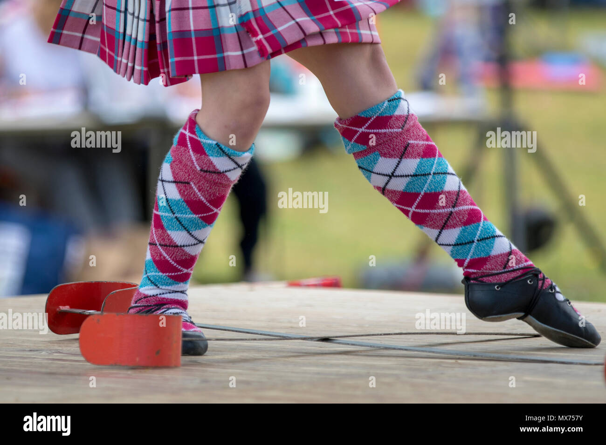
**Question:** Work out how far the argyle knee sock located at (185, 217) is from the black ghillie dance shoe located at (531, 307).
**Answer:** About 54 centimetres apart.

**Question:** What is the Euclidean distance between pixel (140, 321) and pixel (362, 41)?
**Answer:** Best guess: 51 centimetres.

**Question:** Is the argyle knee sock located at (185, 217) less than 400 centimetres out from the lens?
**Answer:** Yes.

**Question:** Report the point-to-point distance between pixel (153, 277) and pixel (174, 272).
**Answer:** About 3 centimetres, straight-line.

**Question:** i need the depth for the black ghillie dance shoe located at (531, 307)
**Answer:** Close to 184 centimetres.

